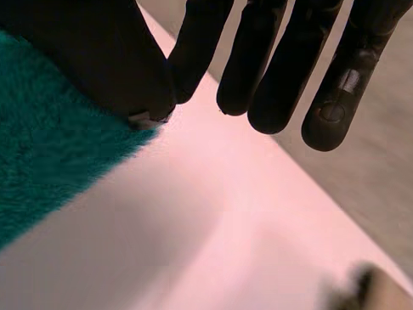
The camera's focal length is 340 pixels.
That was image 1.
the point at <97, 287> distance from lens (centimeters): 19.6
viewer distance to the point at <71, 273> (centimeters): 19.1
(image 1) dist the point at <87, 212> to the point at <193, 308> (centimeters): 9.4
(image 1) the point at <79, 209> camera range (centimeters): 22.2
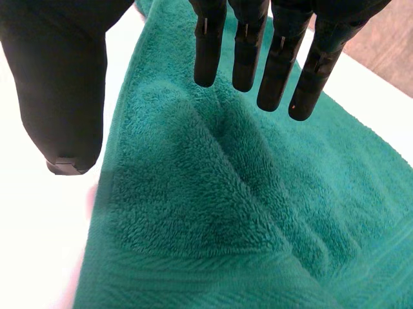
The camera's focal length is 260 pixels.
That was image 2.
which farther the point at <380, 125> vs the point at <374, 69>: point at <374, 69>
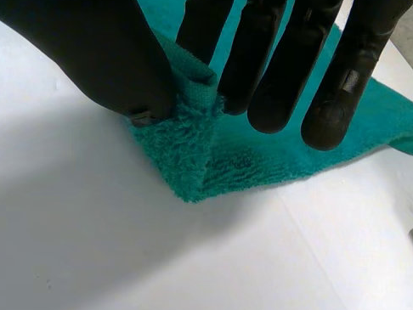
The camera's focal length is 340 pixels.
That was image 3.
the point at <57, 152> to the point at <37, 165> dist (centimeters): 1.0
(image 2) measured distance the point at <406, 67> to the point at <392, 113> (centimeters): 26.8
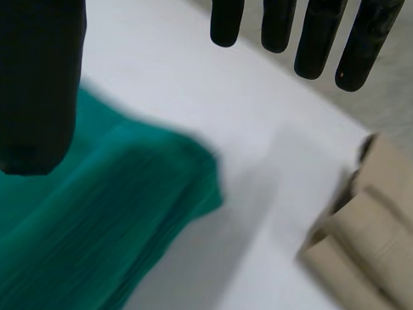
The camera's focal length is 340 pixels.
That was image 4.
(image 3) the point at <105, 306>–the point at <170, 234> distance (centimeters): 4.0
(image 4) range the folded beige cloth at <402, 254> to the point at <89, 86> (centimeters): 27.5
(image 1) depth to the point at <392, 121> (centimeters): 48.5
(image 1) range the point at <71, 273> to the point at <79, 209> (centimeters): 4.4
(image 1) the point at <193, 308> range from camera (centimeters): 22.8
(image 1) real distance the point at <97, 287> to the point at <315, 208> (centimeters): 35.4
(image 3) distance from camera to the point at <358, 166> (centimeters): 28.3
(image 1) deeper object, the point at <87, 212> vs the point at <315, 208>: point at <315, 208>
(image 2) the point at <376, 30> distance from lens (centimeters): 64.5
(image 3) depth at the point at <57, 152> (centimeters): 14.6
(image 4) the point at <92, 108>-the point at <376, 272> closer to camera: point at <376, 272>
